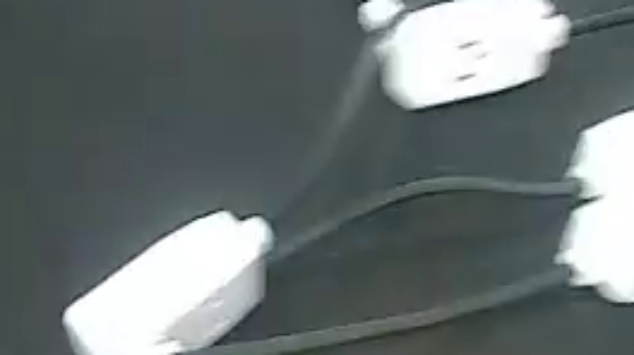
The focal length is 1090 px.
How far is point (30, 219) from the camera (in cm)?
35.6
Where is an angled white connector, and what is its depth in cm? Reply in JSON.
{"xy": [174, 296], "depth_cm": 28.7}
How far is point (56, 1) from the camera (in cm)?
45.9
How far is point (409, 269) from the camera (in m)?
0.336
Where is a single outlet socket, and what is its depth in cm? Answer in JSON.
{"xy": [474, 51], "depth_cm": 37.3}
